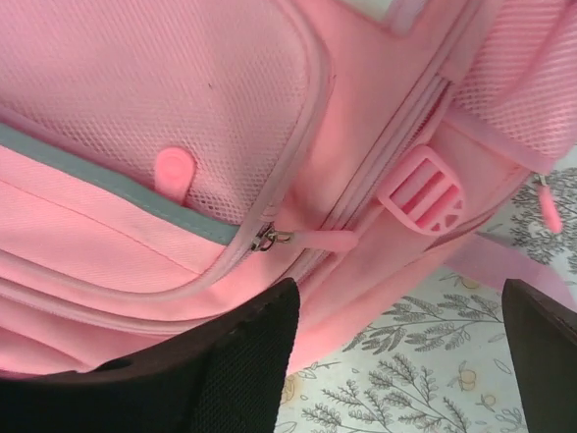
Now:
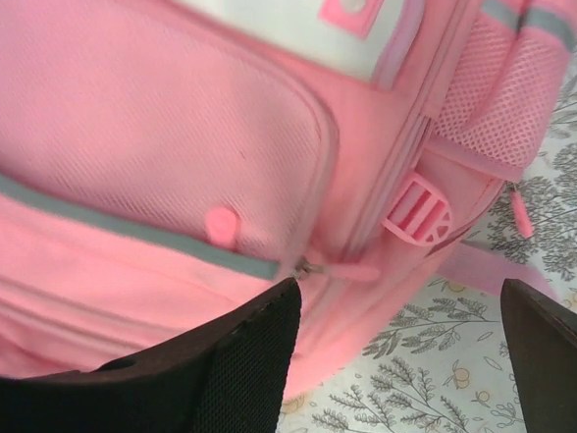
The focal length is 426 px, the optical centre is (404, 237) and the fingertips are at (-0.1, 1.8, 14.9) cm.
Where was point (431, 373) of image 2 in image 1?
[435, 373]
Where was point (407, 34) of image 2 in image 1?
out of view
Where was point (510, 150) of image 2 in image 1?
[544, 137]
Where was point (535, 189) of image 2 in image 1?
[568, 182]
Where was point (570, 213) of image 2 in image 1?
out of view
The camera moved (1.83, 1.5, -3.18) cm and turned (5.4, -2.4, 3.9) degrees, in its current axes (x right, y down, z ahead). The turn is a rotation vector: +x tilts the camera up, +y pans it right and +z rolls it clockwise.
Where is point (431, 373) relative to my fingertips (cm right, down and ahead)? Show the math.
In image 1: (435, 373)
Lens distortion: small
Without the rotation = (435, 373) rotated by (-5.4, 2.4, -3.9) degrees = (465, 416)
Parallax in y = 416 - 373 = 43 px
Pixels from centre = 416 - 237 = 179 px
Depth = (focal length * move down - pixels from centre * move ahead) / parallax = (426 * 1.5 - 179 * (-3.18)) / 43 = (639 - (-569.22)) / 43 = 1208.22 / 43 = 28.1 cm
Right of the camera = (x - centre x) * depth / focal length = (431 - 404) * 28.1 / 426 = 1.8 cm
Down from the camera = (y - centre y) * depth / focal length = (373 - 237) * 28.1 / 426 = 9.0 cm
Offset = (right, down, depth) - fingertips = (1.8, 9.0, 28.1) - (-0.1, 1.8, 14.9) = (1.9, 7.2, 13.2) cm
Is that point where the fingertips would close? no
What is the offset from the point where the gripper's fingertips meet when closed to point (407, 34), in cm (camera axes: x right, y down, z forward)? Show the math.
In image 1: out of view, so can't triangulate
Depth by eye ≈ 18.4 cm
Right of the camera = (x - centre x) * depth / focal length = (407 - 404) * 18.4 / 426 = 0.1 cm
Down from the camera = (y - centre y) * depth / focal length = (34 - 237) * 18.4 / 426 = -8.8 cm
Offset = (right, down, depth) - fingertips = (0.1, -8.8, 18.4) - (-0.1, 1.8, 14.9) = (0.2, -10.6, 3.5) cm
Is that point where the fingertips would close? no
